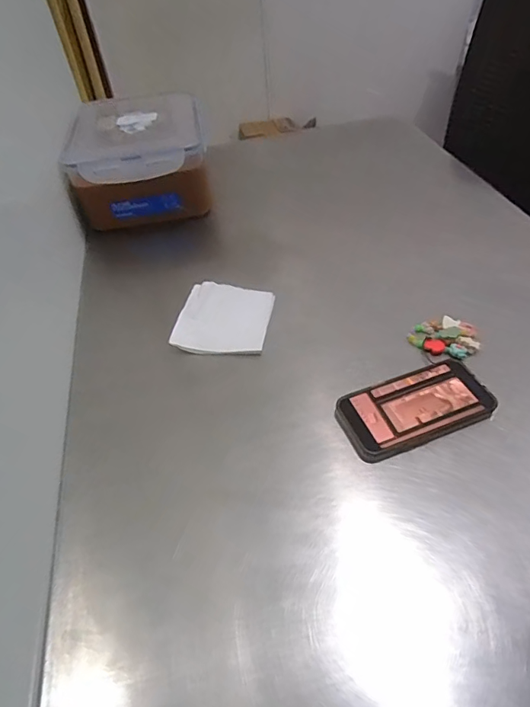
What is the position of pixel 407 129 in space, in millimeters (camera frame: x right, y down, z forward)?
(286, -450, 924)

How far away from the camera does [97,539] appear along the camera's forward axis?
1.369 feet

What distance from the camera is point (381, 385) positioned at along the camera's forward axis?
47.8cm

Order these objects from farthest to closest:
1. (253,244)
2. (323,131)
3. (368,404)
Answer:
1. (323,131)
2. (253,244)
3. (368,404)

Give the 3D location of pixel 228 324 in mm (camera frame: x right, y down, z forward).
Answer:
(-45, -37, 572)

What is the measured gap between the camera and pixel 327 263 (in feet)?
2.15

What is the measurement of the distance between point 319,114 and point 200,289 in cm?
167.7

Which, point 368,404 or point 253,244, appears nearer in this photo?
point 368,404

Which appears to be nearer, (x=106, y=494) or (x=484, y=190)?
(x=106, y=494)

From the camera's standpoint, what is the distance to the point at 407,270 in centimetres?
63.1

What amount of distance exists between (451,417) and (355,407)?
0.09 meters

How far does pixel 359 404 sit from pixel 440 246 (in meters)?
0.32

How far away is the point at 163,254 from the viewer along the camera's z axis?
0.74 m

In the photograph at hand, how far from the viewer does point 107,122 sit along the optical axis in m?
0.78

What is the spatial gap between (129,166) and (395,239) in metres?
0.40

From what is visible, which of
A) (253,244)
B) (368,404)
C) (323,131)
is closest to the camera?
(368,404)

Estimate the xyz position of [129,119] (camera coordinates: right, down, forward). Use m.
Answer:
(-0.225, -0.390, 0.763)

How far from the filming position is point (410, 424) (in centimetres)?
44.5

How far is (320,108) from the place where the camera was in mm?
1971

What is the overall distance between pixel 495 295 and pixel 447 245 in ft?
0.34

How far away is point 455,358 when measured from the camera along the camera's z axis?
1.671 ft

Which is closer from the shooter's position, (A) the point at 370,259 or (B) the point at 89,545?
(B) the point at 89,545

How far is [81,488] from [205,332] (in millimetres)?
221
